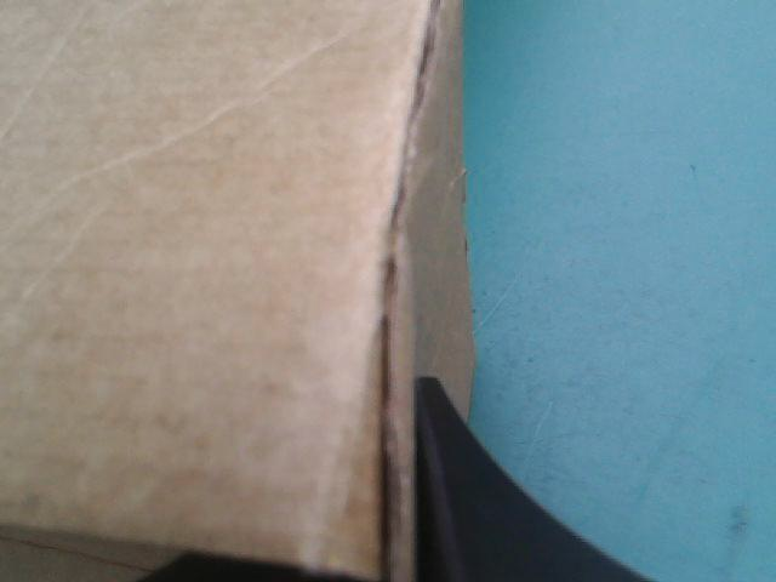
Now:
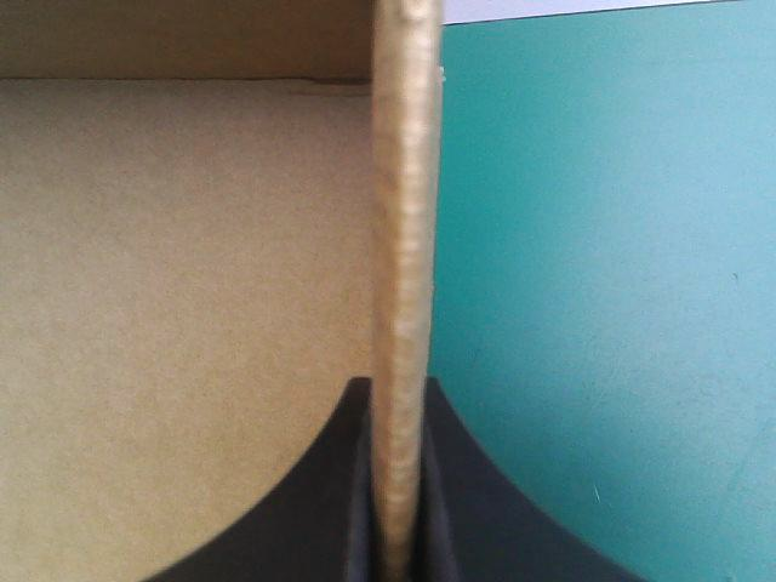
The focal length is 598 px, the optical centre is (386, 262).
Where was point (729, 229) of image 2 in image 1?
[689, 110]
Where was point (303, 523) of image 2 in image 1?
on the gripper
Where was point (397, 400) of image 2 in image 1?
moved
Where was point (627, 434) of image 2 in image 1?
[525, 365]
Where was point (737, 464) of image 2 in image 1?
[676, 416]
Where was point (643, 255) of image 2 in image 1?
[574, 131]
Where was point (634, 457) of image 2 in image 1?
[531, 398]
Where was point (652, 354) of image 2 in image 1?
[572, 259]
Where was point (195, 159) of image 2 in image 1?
out of view
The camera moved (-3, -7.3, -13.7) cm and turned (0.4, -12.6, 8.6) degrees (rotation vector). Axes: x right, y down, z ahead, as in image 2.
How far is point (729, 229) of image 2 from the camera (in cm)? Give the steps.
Match in image 1: (689, 110)
Lens distortion: small
Without the rotation = (689, 110) rotated by (-0.4, 12.6, -8.6) degrees = (845, 31)
Shift in y = 31 - 229 = -198 px
Pixels from centre = 31 - 262 = -231 px
Depth = (focal length · move down - pixels from centre · move ahead) / shift = (598 · (-7.3) - (-231) · (-13.7)) / (-198) = (-4365.4 - 3164.7) / (-198) = -7530.1 / (-198) = 38.0 cm
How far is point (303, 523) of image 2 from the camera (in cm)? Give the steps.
Match in image 1: it moves with the camera, so can't triangulate
Estimated depth ≈ 7.0 cm
